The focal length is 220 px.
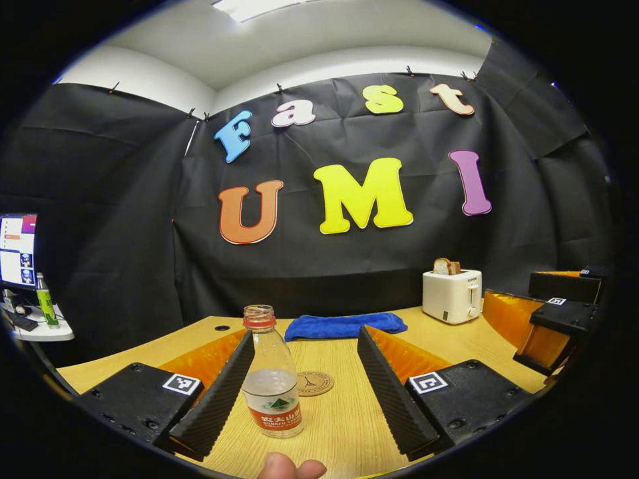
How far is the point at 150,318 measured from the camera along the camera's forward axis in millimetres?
570

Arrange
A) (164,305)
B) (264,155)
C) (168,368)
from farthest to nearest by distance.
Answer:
(264,155) → (164,305) → (168,368)

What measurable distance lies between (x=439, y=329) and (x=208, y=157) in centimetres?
118.3

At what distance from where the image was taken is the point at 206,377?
0.071m

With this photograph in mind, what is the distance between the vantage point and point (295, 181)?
2.468 feet

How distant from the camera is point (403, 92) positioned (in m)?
0.754

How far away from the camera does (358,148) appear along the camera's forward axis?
2.416 feet

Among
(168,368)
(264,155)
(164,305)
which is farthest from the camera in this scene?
(264,155)

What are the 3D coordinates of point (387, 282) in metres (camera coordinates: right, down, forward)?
(0.224, 0.159, 0.664)

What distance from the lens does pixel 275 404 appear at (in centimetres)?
14.0

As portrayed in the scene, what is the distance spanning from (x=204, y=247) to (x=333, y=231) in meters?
0.496

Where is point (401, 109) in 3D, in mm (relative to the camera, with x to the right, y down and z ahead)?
(381, -672, 744)

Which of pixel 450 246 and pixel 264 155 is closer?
pixel 450 246

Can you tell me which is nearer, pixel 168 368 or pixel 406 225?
pixel 168 368

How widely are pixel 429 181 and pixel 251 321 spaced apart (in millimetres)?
769

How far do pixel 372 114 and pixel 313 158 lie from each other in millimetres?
374

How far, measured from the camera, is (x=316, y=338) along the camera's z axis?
494 millimetres

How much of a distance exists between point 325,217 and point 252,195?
0.300 m

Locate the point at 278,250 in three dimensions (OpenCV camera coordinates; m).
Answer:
(-0.138, 0.042, 0.709)

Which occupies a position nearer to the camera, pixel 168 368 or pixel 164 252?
pixel 168 368

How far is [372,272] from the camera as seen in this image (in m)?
0.665

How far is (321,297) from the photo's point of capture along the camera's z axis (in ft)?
2.236

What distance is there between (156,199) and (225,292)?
545mm
